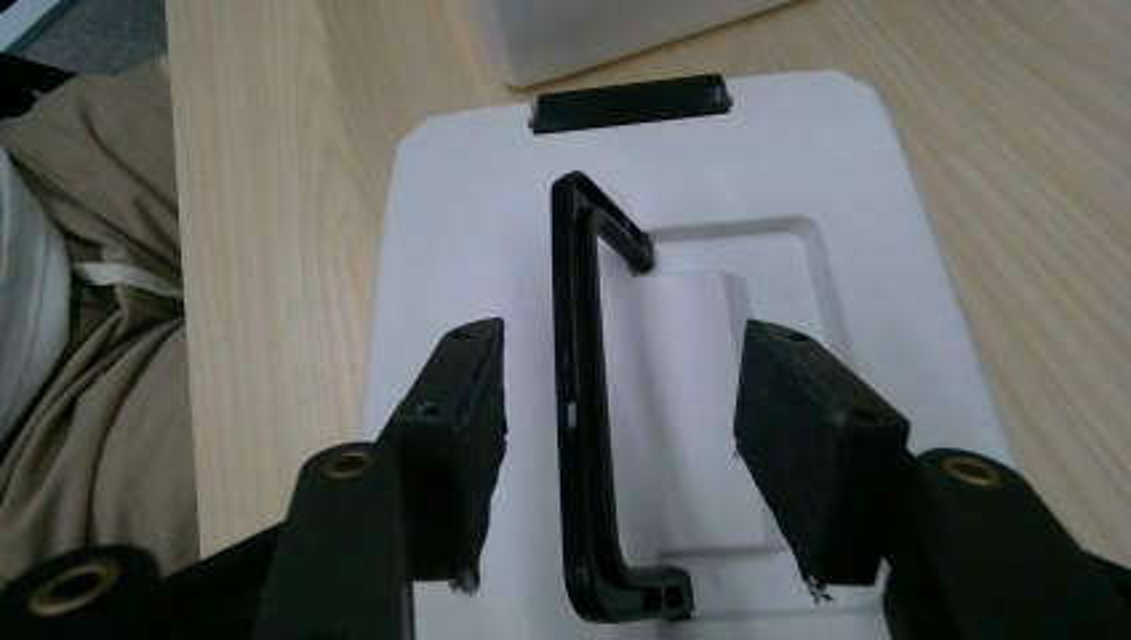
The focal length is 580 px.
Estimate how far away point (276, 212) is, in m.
0.24
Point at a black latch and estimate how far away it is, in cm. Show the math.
Location: (628, 102)
Edges: (533, 115), (726, 92)
Apparent size = √((726 − 533)² + (115 − 92)²) = 194 px
True size ≈ 6.7 cm
Distance = focal length × true size / apparent size = 580 × 6.7 / 194 = 20.0 cm
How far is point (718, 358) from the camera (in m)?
0.17
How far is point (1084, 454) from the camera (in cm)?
17.1
